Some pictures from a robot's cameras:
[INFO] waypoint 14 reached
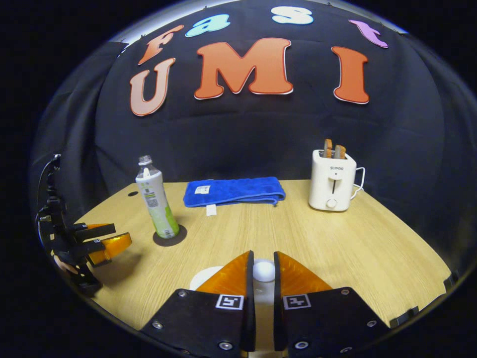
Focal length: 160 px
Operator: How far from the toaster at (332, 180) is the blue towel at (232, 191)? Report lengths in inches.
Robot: 13.3 inches
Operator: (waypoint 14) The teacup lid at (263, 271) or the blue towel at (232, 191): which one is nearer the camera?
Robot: the teacup lid
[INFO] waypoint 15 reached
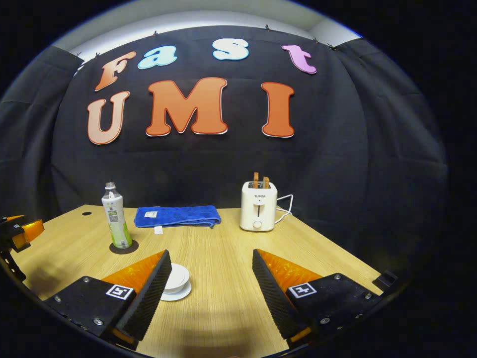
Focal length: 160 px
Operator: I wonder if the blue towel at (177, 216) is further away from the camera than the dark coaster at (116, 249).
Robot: yes
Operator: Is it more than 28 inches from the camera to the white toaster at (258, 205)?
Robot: no
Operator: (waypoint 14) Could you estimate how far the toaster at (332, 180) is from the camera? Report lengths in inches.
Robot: 15.5 inches
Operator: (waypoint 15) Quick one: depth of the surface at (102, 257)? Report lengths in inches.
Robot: 10.2 inches
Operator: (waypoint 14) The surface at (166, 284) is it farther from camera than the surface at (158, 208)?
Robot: no
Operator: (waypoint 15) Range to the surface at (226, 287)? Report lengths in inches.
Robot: 10.3 inches
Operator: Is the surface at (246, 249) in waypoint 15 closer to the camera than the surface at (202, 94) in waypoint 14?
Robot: yes
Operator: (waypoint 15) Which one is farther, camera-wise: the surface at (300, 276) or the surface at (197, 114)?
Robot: the surface at (197, 114)
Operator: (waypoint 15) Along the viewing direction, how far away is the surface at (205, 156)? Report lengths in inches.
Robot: 28.4 inches
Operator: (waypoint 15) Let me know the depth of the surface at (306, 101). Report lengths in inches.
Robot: 28.5 inches
